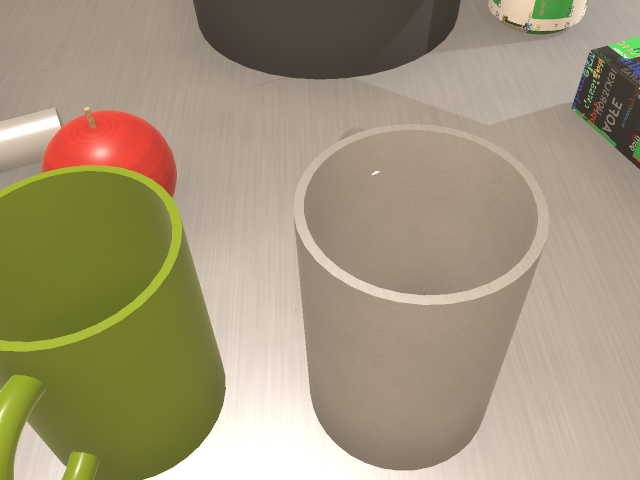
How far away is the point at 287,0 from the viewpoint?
1.208ft

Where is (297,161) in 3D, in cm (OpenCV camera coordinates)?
(-1.3, -4.4, 35.5)

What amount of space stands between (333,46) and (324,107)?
0.04 m

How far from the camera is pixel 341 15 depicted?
1.225ft

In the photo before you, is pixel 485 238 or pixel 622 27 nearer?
pixel 485 238

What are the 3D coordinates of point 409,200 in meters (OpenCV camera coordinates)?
(0.032, -0.014, 0.227)

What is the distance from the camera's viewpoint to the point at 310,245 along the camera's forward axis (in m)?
0.17

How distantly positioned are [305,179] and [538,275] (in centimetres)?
15.4

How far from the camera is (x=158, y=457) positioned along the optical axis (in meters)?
0.23

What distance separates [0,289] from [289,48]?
240 millimetres

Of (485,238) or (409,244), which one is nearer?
(485,238)

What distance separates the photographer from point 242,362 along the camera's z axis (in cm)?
26.9

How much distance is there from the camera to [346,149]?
201 millimetres

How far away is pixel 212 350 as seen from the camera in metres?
0.24

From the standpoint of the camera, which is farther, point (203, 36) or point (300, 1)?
point (203, 36)

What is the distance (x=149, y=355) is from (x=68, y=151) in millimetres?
132

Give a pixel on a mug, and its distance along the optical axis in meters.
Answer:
[417, 240], 0.242 meters

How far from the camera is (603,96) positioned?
349mm
